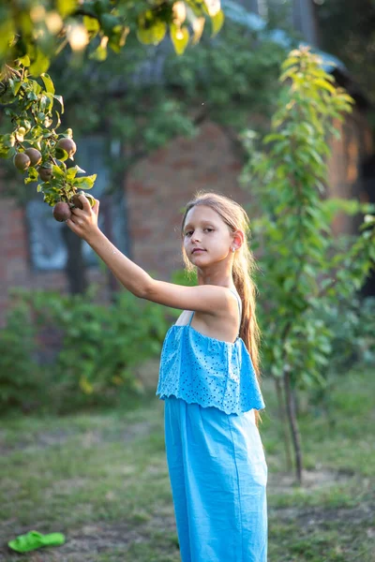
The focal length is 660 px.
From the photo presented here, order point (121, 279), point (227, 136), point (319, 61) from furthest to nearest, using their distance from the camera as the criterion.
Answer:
point (227, 136) → point (319, 61) → point (121, 279)

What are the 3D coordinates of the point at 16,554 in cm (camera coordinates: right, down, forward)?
(-85, 136, 329)

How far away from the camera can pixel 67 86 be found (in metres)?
6.05

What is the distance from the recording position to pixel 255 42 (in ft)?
24.2

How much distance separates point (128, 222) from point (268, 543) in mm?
6034

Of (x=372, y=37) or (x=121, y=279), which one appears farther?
(x=372, y=37)

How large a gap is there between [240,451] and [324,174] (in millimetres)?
2160

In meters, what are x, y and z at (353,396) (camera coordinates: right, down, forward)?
(1.60, 1.11, 6.38)

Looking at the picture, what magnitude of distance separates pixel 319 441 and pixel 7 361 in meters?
2.89

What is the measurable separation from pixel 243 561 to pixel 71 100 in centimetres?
516

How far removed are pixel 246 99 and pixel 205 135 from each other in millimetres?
1798

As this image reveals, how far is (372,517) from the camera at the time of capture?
348 centimetres

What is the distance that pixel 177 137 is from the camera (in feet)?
28.4

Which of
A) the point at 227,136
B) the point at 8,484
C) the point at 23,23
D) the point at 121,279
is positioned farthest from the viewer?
the point at 227,136

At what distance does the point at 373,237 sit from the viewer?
3684 millimetres

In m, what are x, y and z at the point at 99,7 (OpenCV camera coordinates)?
(-0.21, -0.66, 1.60)

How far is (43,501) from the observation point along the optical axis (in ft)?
13.3

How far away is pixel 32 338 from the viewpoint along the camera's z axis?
6.35 meters

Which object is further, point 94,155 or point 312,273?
point 94,155

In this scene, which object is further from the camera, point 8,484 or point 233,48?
point 233,48

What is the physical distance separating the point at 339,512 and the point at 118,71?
4.31 metres

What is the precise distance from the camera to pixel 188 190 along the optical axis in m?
8.80

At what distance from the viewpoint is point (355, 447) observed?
4.88 metres
